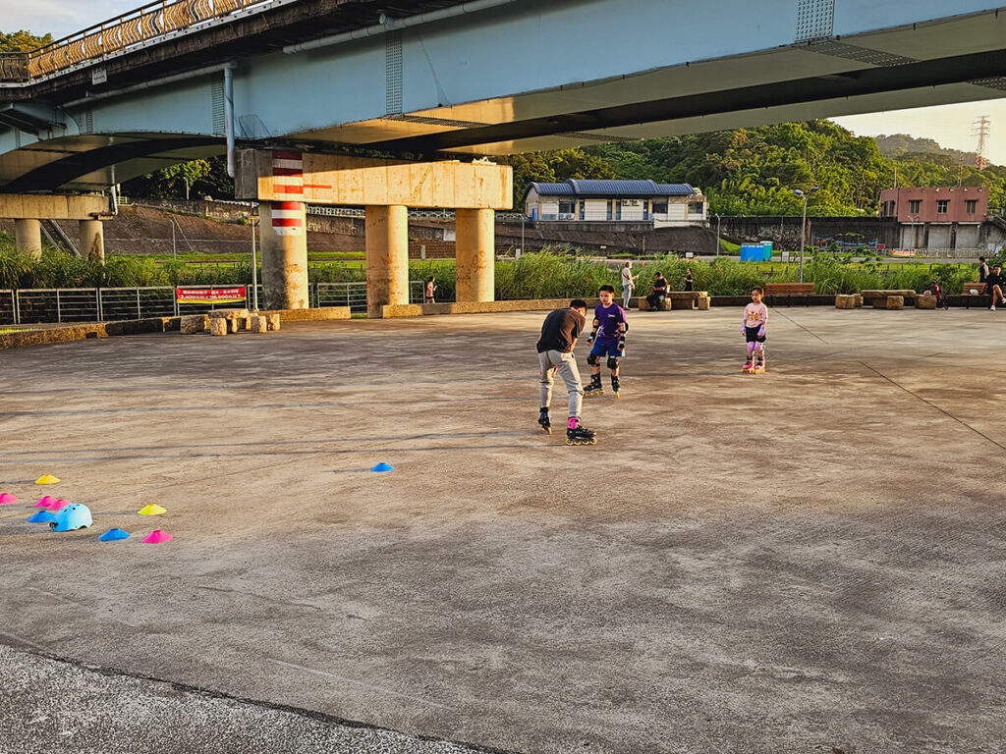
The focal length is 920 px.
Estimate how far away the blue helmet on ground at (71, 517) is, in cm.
743.0
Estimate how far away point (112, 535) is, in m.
7.18
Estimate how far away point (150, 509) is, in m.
7.86
